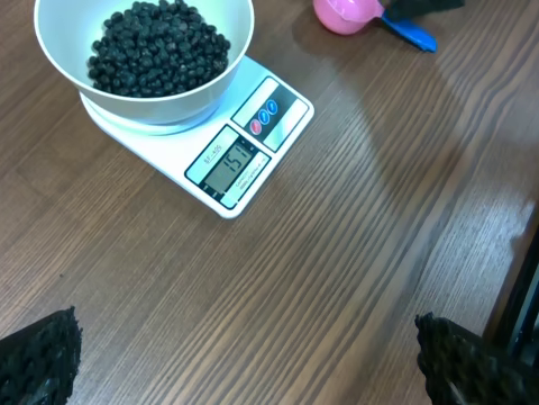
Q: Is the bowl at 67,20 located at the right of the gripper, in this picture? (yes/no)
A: No
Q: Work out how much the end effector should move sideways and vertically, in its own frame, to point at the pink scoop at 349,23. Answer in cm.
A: Shift 10.1 cm to the right and 7.5 cm up.
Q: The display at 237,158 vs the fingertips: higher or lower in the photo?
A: In the photo, the display at 237,158 appears higher than the fingertips.
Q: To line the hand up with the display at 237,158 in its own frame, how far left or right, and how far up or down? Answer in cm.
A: The in-plane displacement from the gripper axis to the display at 237,158 amounts to 1.9 cm to the left and 4.0 cm down.
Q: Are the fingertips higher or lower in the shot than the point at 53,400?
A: The fingertips are higher in the shot.
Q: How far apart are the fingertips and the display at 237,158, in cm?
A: Around 26.0 cm, I'd say.
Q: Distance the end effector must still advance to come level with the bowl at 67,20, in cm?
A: The bowl at 67,20 is 26.7 cm ahead.
